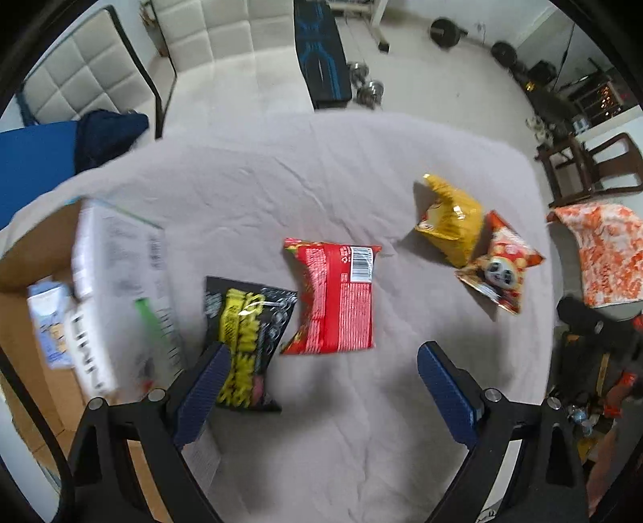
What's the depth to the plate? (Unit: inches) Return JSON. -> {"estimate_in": null}
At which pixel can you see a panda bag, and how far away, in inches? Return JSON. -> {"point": [500, 262], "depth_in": 7.6}
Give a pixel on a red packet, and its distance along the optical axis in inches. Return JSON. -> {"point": [336, 296], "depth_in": 7.5}
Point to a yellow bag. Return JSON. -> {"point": [452, 219]}
